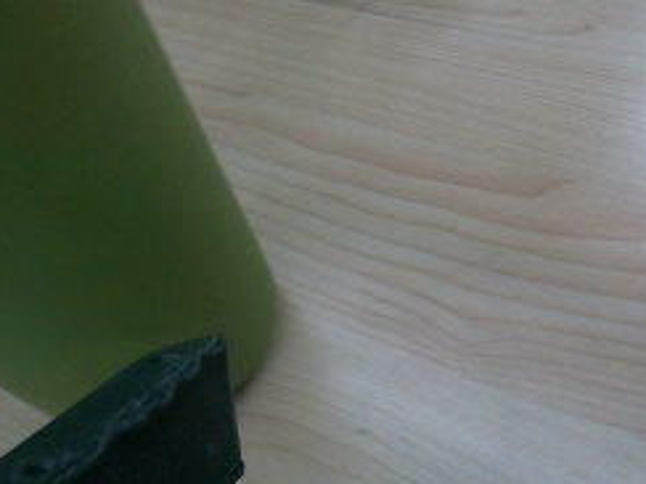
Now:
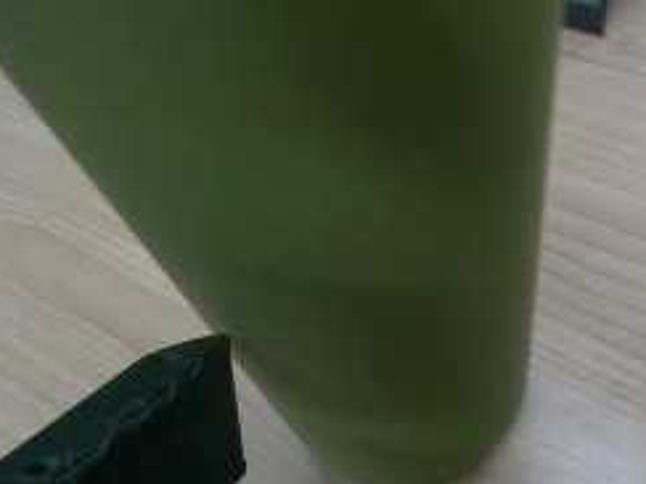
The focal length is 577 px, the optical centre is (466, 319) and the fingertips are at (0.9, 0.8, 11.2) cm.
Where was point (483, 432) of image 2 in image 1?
[240, 374]
